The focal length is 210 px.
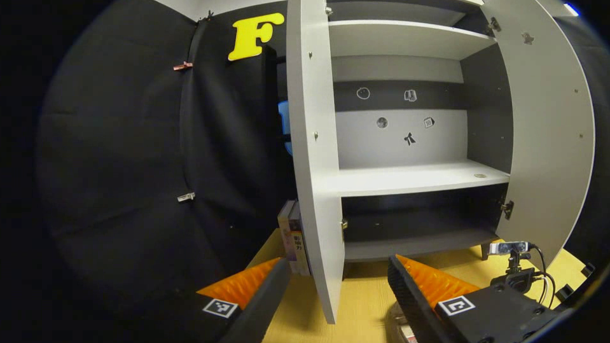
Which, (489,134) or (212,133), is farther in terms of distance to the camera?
(212,133)

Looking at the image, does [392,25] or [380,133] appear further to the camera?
[380,133]

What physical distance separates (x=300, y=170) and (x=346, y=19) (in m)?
0.711

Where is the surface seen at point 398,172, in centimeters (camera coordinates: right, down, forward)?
(26.2, 0.4, 52.9)

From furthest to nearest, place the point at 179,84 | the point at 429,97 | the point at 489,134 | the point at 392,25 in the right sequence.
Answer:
the point at 179,84 > the point at 429,97 > the point at 489,134 > the point at 392,25

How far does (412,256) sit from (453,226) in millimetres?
194

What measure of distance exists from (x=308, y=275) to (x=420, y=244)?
0.348m

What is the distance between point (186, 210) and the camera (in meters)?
0.822

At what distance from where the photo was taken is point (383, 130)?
24.80 inches

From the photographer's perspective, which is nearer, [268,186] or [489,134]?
[489,134]

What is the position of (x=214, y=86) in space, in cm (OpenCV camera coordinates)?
(-45.5, -45.1, 83.9)

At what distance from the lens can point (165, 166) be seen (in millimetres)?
736

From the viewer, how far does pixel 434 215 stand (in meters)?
0.560

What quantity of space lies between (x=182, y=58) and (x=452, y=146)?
129.9 centimetres

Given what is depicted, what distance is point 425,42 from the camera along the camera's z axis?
39.2 centimetres

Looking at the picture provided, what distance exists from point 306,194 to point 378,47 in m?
0.584

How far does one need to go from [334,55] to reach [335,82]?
10.9cm

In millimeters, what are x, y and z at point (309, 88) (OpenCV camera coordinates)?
(2, -89, 179)

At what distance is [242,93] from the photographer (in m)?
0.863

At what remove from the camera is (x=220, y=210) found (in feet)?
3.135

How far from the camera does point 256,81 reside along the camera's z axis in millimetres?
847

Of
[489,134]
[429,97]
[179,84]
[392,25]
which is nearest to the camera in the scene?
[392,25]

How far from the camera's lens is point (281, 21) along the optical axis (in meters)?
0.766
